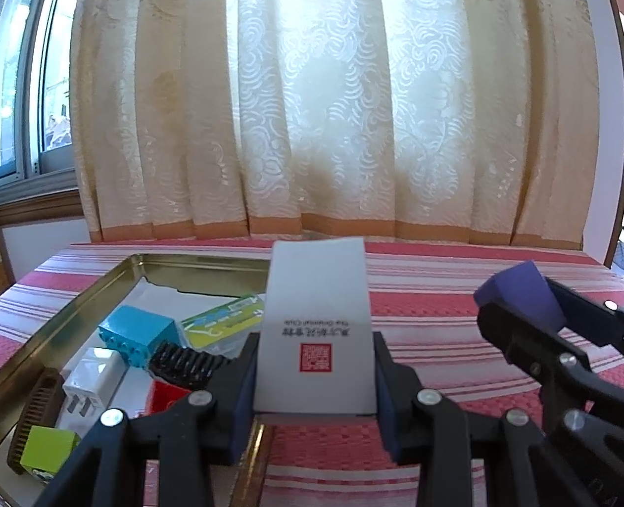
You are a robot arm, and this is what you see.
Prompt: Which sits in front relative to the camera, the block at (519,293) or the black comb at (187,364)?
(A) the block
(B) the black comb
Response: (A)

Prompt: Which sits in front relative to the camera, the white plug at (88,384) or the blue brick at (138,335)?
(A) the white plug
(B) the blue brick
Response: (A)

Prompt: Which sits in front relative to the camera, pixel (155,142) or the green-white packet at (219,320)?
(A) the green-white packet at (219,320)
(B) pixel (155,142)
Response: (A)

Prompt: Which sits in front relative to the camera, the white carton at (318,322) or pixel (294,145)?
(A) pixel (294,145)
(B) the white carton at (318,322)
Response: (B)

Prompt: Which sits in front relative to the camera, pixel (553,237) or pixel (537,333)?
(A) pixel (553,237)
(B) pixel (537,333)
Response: (B)

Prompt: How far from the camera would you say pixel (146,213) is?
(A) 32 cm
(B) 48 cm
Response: (B)

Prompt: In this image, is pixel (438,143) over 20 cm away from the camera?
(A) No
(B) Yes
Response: (B)

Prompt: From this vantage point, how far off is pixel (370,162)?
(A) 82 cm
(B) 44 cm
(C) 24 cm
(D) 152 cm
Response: (B)

